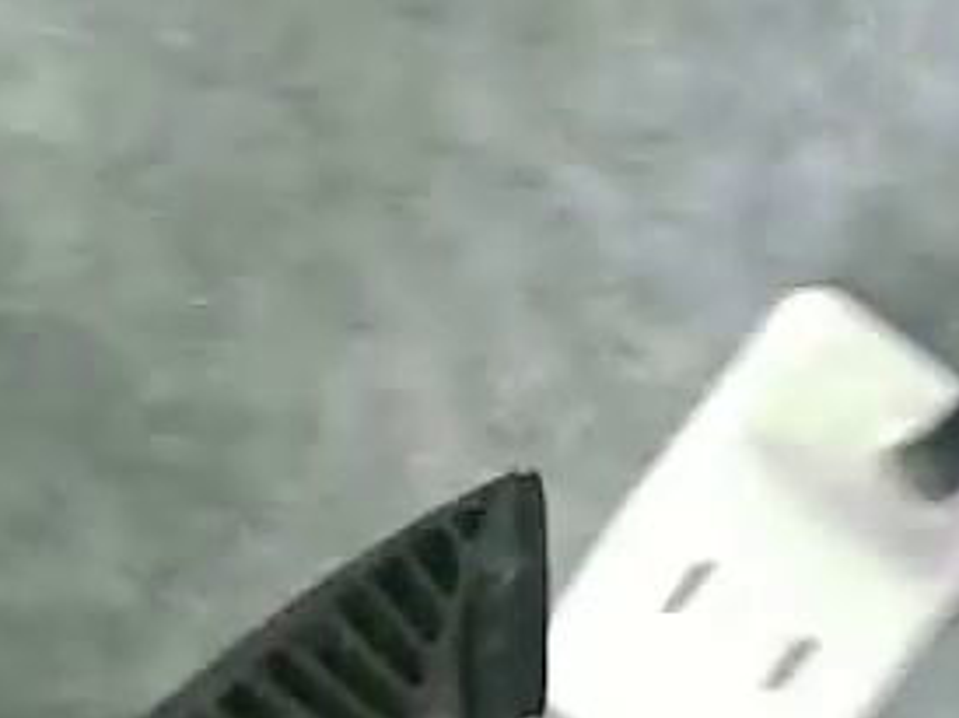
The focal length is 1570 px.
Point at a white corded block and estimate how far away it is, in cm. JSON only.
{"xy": [768, 583], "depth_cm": 16.8}
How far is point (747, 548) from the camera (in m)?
0.168
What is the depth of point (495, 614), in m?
0.116
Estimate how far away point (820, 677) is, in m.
0.168
